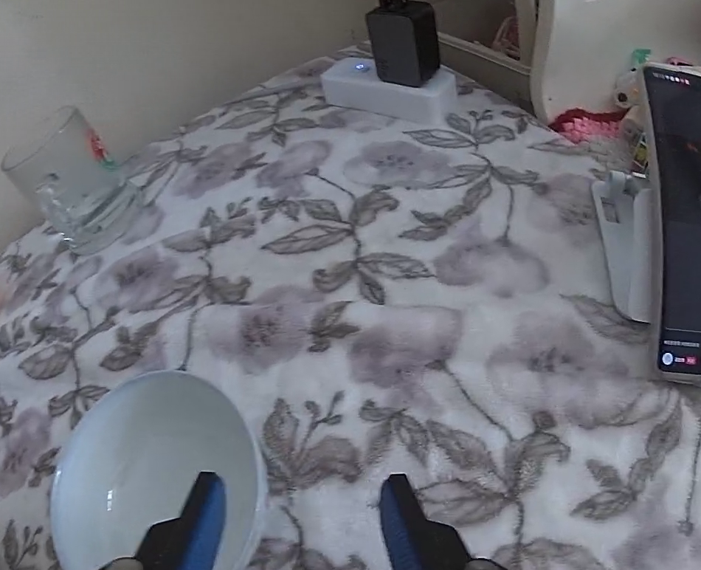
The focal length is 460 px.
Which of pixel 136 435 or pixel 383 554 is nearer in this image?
pixel 383 554

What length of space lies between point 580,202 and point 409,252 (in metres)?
0.127

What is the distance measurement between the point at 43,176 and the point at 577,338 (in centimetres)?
37.7

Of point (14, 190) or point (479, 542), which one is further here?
point (14, 190)

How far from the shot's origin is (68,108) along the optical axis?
1.008 ft

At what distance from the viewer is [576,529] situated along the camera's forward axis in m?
0.165

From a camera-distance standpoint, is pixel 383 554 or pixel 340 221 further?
pixel 340 221

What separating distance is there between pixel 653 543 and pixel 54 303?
1.443 feet

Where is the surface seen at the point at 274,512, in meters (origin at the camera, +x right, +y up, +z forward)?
(-0.035, -0.109, 0.197)

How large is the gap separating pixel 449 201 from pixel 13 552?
14.97 inches

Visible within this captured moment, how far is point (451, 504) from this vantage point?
0.604ft

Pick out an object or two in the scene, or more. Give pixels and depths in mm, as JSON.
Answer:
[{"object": "power strip", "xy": [387, 91], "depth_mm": 357}, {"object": "stand", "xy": [636, 257], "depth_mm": 199}]

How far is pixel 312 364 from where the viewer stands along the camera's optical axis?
240 mm

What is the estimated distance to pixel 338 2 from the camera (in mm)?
482

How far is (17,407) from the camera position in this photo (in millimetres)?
270

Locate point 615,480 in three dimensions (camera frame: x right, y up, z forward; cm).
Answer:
(12.8, -8.4, 17.4)

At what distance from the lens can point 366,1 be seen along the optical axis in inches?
19.48

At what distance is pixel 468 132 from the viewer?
1.124ft
